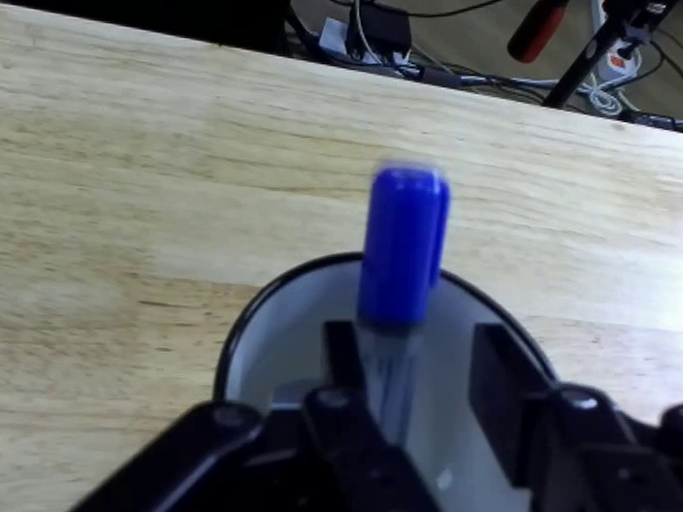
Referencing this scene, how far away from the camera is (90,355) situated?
0.241 meters

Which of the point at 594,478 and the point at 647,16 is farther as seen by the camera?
the point at 647,16

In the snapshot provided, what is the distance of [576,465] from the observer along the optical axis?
0.105 metres

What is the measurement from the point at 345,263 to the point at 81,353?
0.109 m

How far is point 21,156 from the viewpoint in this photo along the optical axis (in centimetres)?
27.7

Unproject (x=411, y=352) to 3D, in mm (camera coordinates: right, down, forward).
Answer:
(18, 25, 187)

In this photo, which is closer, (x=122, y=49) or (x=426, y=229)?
(x=426, y=229)

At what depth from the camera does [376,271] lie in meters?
0.180

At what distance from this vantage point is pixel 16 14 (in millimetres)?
318

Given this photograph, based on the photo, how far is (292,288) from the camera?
180 millimetres

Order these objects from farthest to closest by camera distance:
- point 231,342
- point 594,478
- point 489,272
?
point 489,272 → point 231,342 → point 594,478

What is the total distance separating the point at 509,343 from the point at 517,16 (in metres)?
1.738

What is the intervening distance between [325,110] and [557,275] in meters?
0.135

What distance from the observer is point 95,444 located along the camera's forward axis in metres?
0.224

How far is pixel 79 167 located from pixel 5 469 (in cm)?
12.5

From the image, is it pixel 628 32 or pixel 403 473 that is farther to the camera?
pixel 628 32

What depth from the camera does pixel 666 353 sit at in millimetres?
333

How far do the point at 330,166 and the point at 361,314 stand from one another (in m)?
0.154

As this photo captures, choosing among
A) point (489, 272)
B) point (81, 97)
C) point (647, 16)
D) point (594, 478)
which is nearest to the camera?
point (594, 478)

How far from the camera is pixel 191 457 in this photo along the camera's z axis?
0.347 feet

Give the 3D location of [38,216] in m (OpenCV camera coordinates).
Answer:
(-0.116, -0.015, 0.265)

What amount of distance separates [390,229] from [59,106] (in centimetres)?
18.8

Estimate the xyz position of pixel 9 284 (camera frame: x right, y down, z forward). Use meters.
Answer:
(-0.118, 0.010, 0.245)
